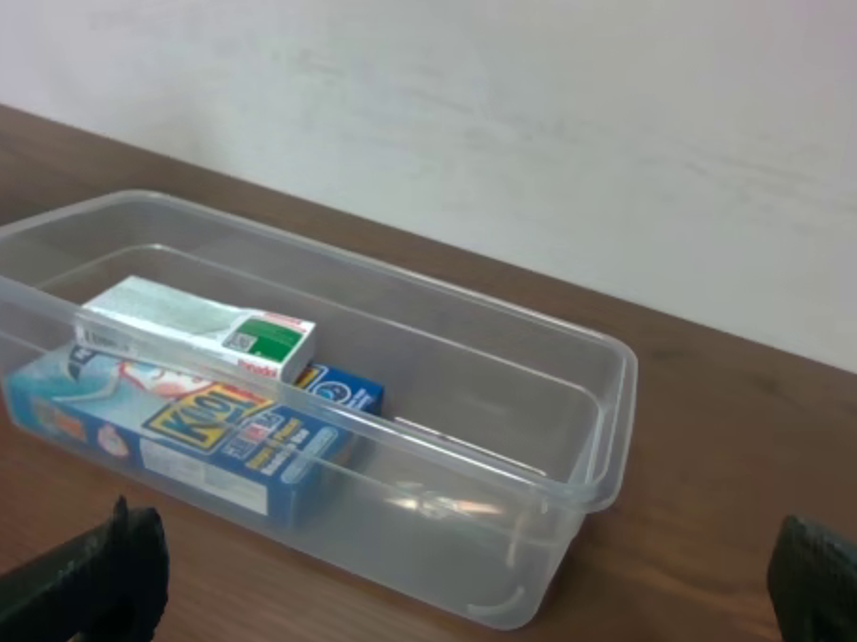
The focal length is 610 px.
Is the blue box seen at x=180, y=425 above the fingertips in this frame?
Yes.

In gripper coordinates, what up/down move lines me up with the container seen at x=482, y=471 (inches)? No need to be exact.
It's 3 in down.

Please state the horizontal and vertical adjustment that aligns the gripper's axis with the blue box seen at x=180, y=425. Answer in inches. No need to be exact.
Move the gripper 6 in left and 4 in down.

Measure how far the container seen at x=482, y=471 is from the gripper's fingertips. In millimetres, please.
131 mm in a straight line.

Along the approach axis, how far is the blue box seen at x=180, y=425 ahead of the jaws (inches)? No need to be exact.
Close to 7 in.

